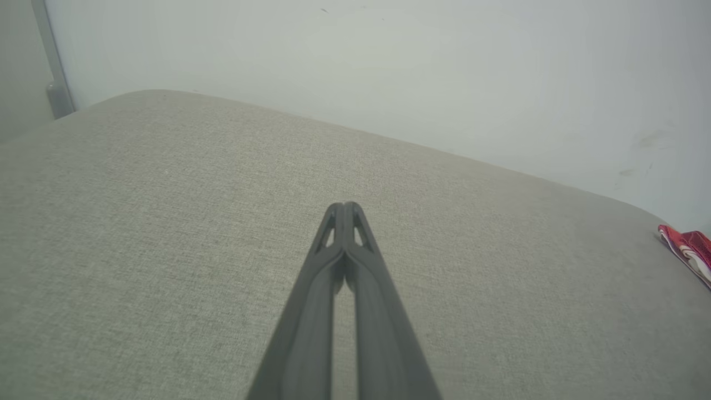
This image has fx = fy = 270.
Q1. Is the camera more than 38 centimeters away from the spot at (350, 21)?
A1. yes

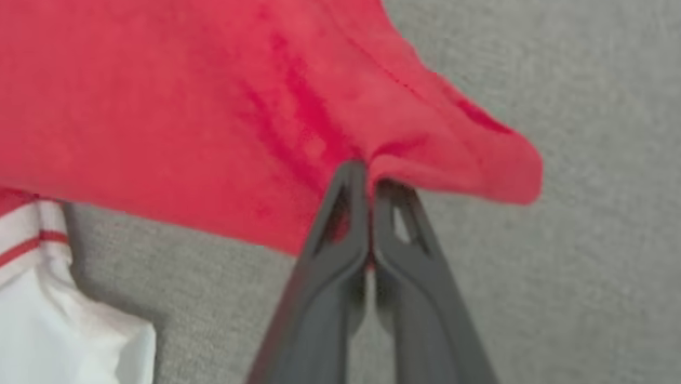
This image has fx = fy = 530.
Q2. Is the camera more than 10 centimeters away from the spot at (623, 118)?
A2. yes

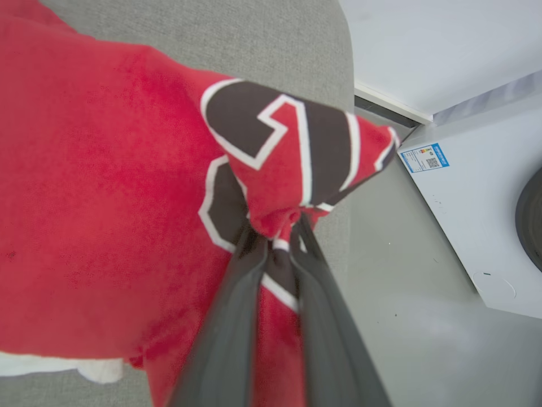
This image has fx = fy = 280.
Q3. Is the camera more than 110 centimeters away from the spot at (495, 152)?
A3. no

